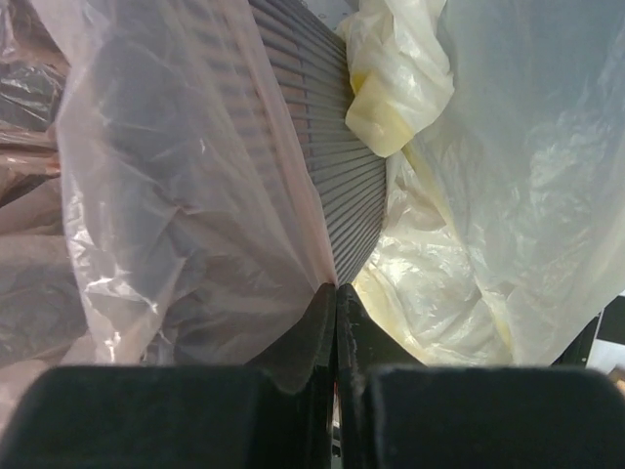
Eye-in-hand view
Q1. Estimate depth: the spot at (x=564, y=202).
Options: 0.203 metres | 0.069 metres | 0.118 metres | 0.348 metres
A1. 0.203 metres

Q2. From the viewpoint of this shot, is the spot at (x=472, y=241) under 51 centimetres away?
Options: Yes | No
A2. Yes

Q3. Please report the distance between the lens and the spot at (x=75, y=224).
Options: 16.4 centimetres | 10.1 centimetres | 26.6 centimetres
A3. 10.1 centimetres

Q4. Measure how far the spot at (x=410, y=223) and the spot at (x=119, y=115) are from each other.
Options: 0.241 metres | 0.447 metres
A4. 0.241 metres

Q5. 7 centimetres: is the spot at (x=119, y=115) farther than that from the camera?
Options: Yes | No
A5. Yes

